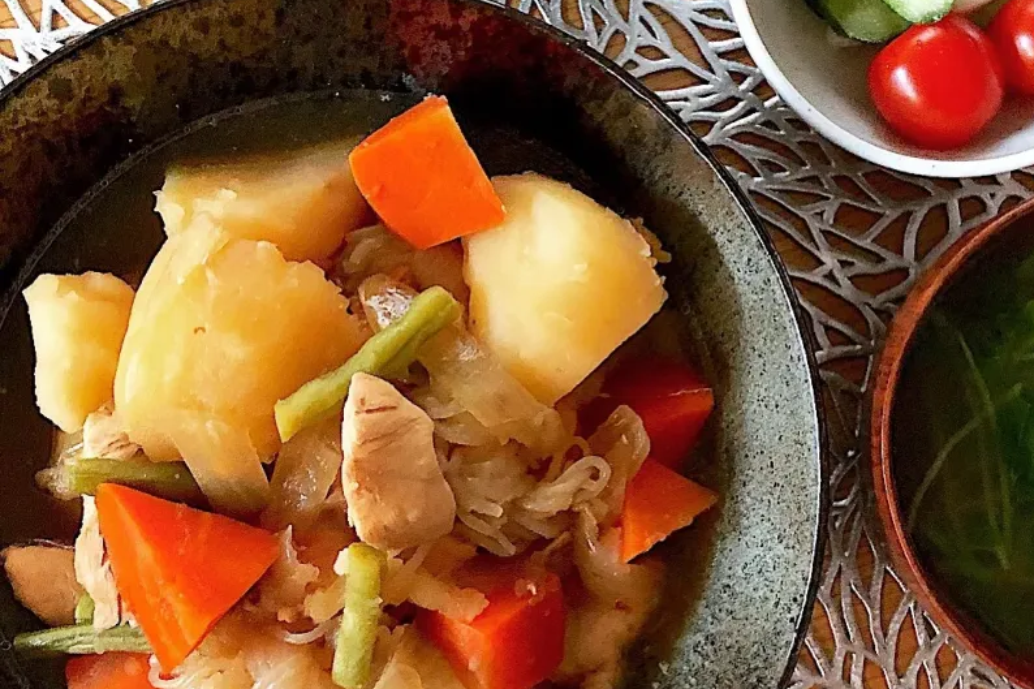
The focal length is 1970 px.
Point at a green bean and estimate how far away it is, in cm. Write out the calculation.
Pixel: (366, 361)
Edge pixels: (279, 427), (451, 298)
Size in the image = √((451 − 279)² + (427 − 298)²) = 215 px
Physical size ≈ 5.3 cm
Distance from the camera = focal length × physical size / size in the image = 1970 × 5.3 / 215 = 48.6 cm
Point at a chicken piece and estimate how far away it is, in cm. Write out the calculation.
Pixel: (392, 470)
Edge pixels: (366, 375), (413, 547)
Size in the image = √((413 − 366)² + (547 − 375)²) = 178 px
Physical size ≈ 4.3 cm
Distance from the camera = focal length × physical size / size in the image = 1970 × 4.3 / 178 = 47.6 cm
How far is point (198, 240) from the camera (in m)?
0.484
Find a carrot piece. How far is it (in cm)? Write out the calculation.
Pixel: (179, 565)
Edge pixels: (97, 491), (228, 608)
Size in the image = √((228 − 97)² + (608 − 491)²) = 176 px
Physical size ≈ 4.3 cm
Distance from the camera = focal length × physical size / size in the image = 1970 × 4.3 / 176 = 48.1 cm
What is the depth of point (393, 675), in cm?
48.8
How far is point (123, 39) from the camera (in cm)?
49.2
